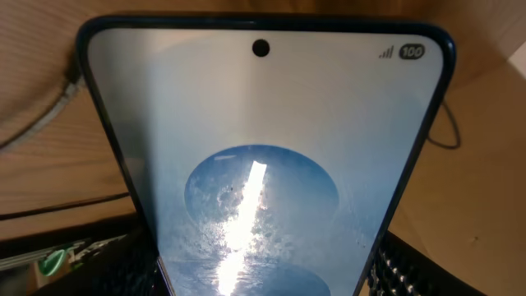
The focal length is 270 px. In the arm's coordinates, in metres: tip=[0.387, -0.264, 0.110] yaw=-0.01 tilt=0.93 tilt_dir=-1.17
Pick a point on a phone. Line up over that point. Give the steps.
Phone: at (267, 112)
Spot straight below the gripper: (262, 242)
Offset right in the picture ≈ 0.016 m
Offset up in the picture ≈ 0.041 m
Picture right, in the arm's axes = (cos(yaw), sin(yaw)) = (cos(-0.01), sin(-0.01)) = (1.000, -0.010)
Picture up, in the arm's axes = (-sin(yaw), cos(yaw)) = (0.010, 1.000)
Move = offset right × picture right + offset up × picture up = 0.016 × (1.000, -0.010) + 0.041 × (0.010, 1.000) = (0.016, 0.041) m
Target = tip + move = (0.387, -0.264) + (0.016, 0.041) = (0.403, -0.223) m
Length of the move = √(0.016² + 0.041²) = 0.044 m
Lined up to begin with (within 0.02 m)? 0.044 ≥ 0.02, so no
